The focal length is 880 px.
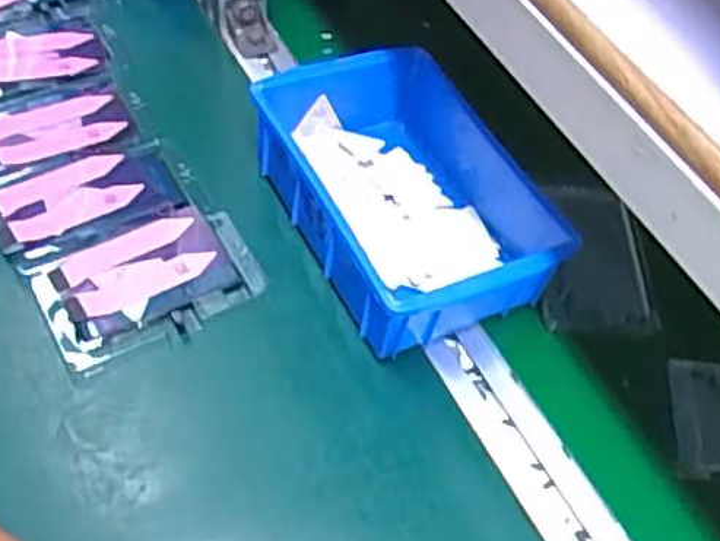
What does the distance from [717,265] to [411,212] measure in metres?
0.26

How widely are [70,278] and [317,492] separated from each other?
0.20 m

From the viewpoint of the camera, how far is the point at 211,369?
51.9cm

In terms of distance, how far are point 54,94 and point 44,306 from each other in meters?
0.18

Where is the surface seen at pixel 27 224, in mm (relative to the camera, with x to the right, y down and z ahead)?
(-209, -29, 556)

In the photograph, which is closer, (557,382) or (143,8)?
(557,382)

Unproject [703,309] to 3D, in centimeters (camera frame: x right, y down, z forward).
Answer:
(21.7, 2.4, 55.5)

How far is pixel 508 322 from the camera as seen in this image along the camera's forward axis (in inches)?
22.01

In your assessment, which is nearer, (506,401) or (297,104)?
(506,401)

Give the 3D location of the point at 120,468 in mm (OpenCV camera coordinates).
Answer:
(-128, 106, 475)

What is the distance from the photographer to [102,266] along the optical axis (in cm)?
54.1

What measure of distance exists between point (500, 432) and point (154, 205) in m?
0.26

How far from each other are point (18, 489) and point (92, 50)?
0.34 m

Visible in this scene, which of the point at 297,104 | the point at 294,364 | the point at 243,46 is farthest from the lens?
the point at 243,46

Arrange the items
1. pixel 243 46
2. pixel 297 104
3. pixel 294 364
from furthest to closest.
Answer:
pixel 243 46 > pixel 297 104 > pixel 294 364

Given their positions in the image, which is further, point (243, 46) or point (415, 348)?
point (243, 46)

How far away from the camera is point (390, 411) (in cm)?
50.9

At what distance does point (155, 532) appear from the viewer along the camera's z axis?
0.46m

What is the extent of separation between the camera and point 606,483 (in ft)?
1.75

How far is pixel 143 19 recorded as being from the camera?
0.69m

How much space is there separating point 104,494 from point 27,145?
259 mm

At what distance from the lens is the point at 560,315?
0.56 metres

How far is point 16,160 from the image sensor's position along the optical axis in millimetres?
594
